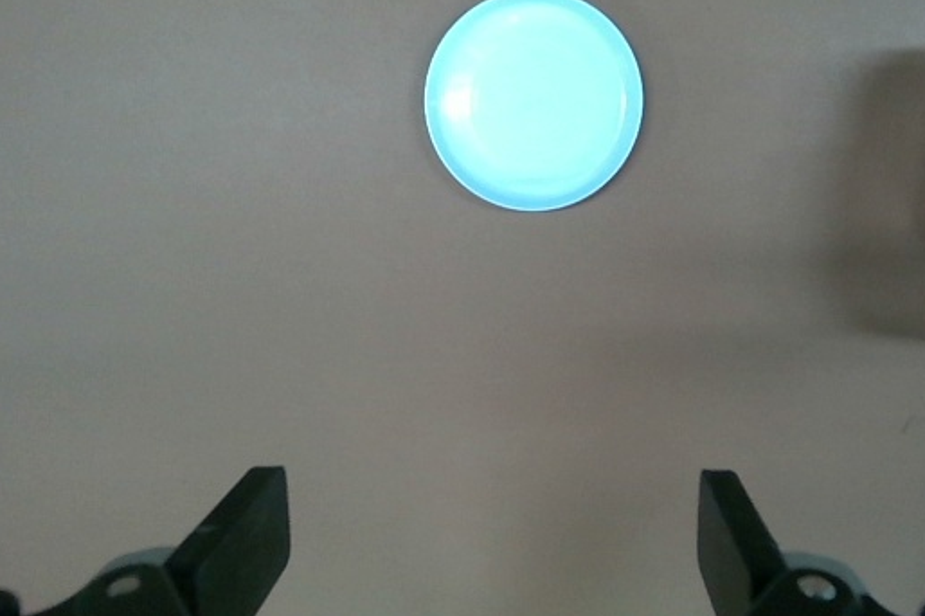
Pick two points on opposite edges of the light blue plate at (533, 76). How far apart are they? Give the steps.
Actual span ≈ 18.4 cm
Edges: (425, 99), (641, 99)
Span in pixels = 641 − 425 = 216 px
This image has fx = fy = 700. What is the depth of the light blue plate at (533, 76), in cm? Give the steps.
Distance = focal length × actual span / span in pixels = 700 × 18.4 / 216 = 59.6 cm
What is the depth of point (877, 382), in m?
0.642
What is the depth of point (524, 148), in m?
0.610
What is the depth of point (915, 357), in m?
0.639
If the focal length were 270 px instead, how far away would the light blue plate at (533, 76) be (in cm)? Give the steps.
Distance = focal length × actual span / span in pixels = 270 × 18.4 / 216 = 23.0 cm
